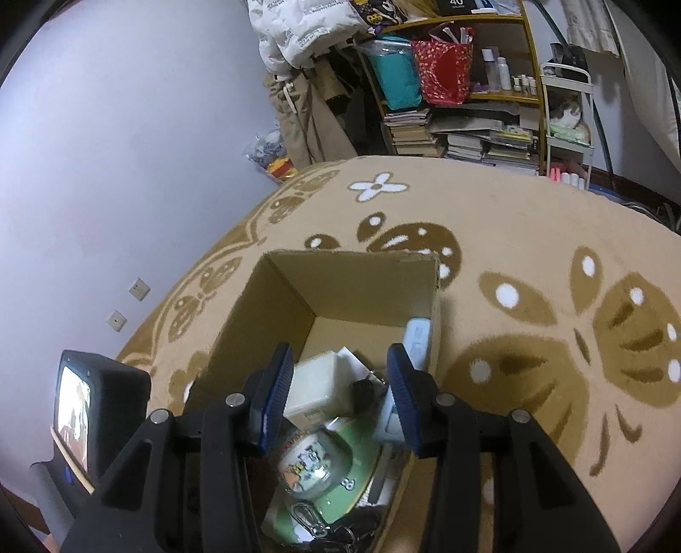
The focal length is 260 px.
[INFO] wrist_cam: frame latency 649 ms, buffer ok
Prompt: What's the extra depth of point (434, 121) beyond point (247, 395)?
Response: 32.1 inches

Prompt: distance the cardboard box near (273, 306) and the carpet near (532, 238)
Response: 11.7 inches

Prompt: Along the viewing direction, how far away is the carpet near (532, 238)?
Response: 9.7 inches

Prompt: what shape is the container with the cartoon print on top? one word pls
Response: Round

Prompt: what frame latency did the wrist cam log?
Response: The wrist cam logged a frame latency of 649 ms.

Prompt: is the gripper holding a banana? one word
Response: No

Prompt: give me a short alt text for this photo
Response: Gripper reaching over an open box of household items

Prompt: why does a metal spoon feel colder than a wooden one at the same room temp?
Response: Metal conducts heat away from your hand faster than wood does.

